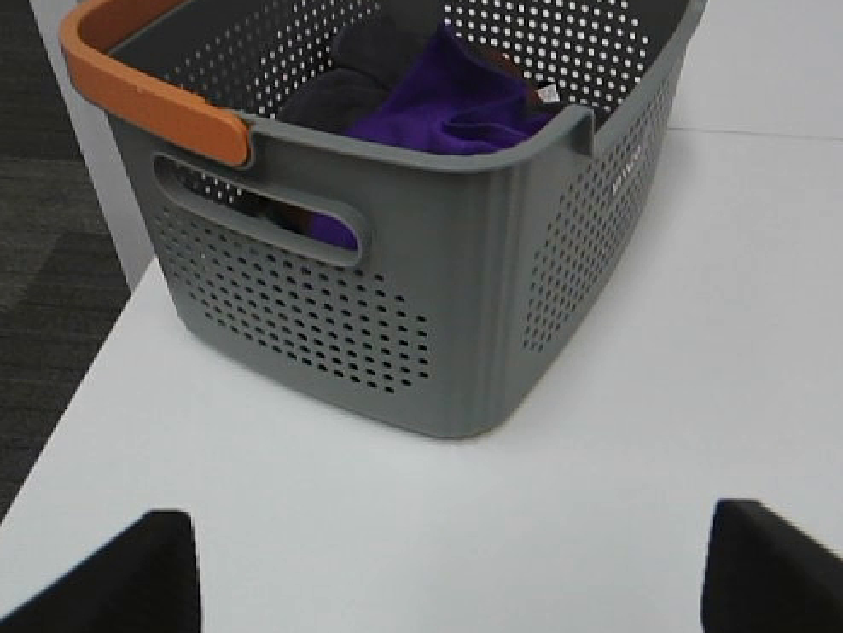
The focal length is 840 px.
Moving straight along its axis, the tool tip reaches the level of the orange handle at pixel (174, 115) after 27.4 cm.
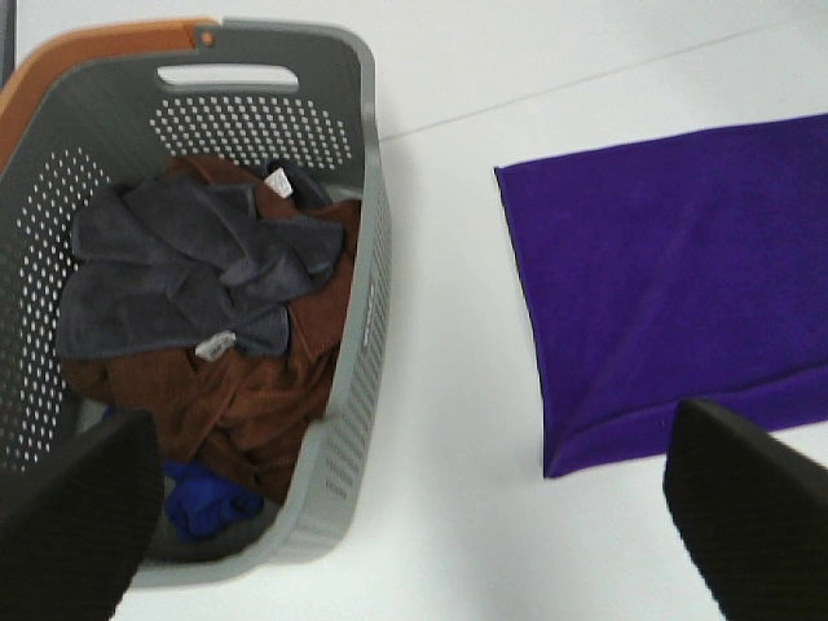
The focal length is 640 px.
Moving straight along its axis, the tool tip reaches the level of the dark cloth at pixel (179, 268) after 38.4 cm.
